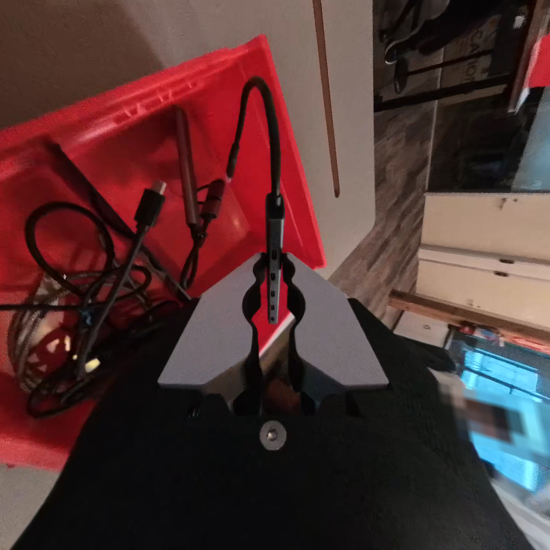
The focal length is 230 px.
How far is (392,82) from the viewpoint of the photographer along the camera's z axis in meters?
1.943

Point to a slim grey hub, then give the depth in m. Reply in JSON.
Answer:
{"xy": [273, 276], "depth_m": 0.145}

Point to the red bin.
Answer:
[282,134]

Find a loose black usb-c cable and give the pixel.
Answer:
(149, 208)

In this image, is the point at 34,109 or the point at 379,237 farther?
the point at 379,237

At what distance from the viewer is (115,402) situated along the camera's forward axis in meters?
0.060

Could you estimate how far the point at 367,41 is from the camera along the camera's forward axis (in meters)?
0.400

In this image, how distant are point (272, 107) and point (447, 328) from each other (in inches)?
186.59

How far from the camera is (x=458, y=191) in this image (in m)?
3.176

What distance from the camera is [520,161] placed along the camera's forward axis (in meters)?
2.674

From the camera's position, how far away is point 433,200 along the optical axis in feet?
11.407

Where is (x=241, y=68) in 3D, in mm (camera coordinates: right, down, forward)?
(-24, -151, 168)

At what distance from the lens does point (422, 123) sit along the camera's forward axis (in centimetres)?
270.7

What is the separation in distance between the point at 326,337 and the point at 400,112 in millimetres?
2891

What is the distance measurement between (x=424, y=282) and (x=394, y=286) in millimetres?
1327

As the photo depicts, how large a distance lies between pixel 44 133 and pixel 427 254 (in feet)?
15.530

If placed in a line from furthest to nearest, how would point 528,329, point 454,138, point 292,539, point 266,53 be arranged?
point 454,138, point 528,329, point 266,53, point 292,539

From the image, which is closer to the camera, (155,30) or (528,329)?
(155,30)

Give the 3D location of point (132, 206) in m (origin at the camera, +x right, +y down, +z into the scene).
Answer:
(-0.127, -0.061, 0.206)

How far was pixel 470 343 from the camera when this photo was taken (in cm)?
399.7
